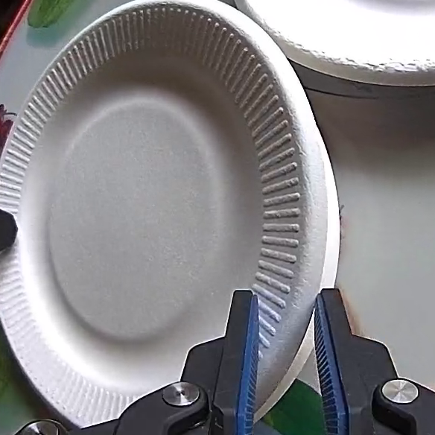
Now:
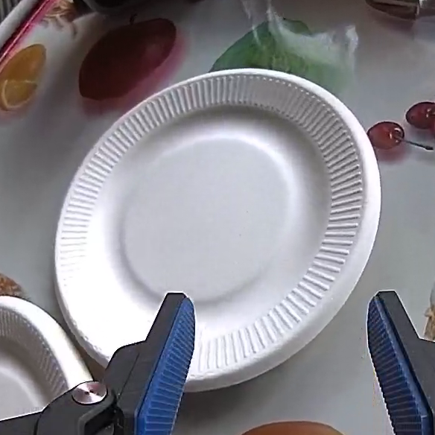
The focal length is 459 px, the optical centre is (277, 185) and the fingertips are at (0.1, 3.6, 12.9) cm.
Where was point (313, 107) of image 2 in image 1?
out of view
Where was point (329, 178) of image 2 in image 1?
out of view
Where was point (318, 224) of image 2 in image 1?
out of view
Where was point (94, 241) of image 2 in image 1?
out of view
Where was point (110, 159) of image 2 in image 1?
out of view
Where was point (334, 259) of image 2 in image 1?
out of view
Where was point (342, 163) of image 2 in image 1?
out of view
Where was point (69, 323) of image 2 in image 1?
[259, 21]
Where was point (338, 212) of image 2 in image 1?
out of view
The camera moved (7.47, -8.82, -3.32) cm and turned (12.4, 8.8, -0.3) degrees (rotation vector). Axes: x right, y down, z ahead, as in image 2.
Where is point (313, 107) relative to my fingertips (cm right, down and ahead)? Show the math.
In image 1: out of view, so can't triangulate
Depth by eye ~ 23.2 cm
Right of the camera = (x - centre x) * depth / focal length = (313 - 277) * 23.2 / 459 = 1.8 cm
Down from the camera = (y - centre y) * depth / focal length = (107 - 185) * 23.2 / 459 = -3.9 cm
From the fingertips = (right, down, depth) - fingertips = (1.8, -3.9, 23.2) - (0.1, 3.6, 12.9) = (1.7, -7.5, 10.3) cm
Between the fingers? no
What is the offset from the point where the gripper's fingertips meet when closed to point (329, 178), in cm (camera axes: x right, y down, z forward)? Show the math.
In image 1: out of view, so can't triangulate
Depth by eye ~ 21.3 cm
Right of the camera = (x - centre x) * depth / focal length = (329 - 277) * 21.3 / 459 = 2.4 cm
Down from the camera = (y - centre y) * depth / focal length = (178 - 185) * 21.3 / 459 = -0.3 cm
From the fingertips = (right, down, depth) - fingertips = (2.4, -0.3, 21.3) - (0.1, 3.6, 12.9) = (2.3, -3.9, 8.4) cm
Between the fingers? no
